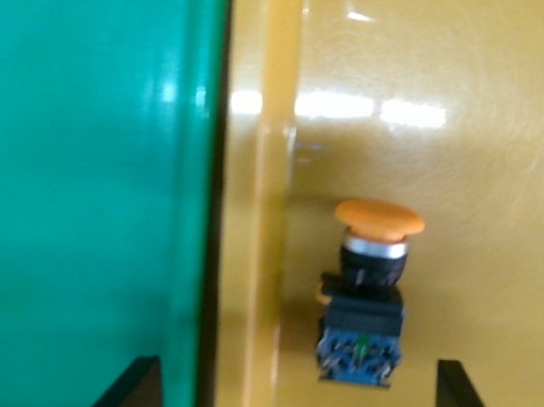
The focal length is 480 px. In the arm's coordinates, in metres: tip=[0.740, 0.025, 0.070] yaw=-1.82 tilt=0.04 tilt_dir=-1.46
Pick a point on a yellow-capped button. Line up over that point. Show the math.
Yellow-capped button: at (366, 296)
Spot straight below the gripper: (306, 305)
Gap right in the image: about 0.027 m
Gap up in the image: about 0.012 m
Image right, in the arm's axes = (cos(yaw), sin(yaw)) = (cos(-1.82), sin(-1.82)) = (-0.247, -0.969)
Image up, in the arm's axes = (-sin(yaw), cos(yaw)) = (0.969, -0.247)
Move = gap right * image right + gap up * image up = 0.027 * (-0.247, -0.969) + 0.012 * (0.969, -0.247) = (0.005, -0.029) m
New position = tip + move = (0.740, 0.025) + (0.005, -0.029) = (0.745, -0.004) m
Length of the move = sqrt(0.005^2 + (-0.029)^2) = 0.029 m
Lined up before moving (within 0.02 m)? 0.029 >= 0.02, so no
